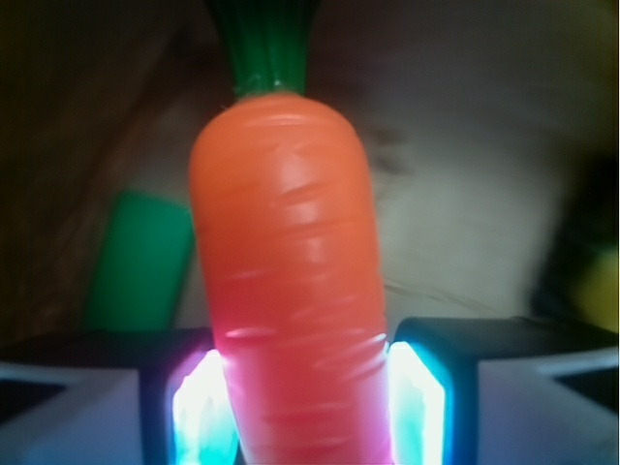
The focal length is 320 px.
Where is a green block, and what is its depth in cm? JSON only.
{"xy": [140, 271], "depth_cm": 12.2}
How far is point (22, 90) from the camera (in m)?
0.125
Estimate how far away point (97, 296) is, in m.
0.122
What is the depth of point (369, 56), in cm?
11.8
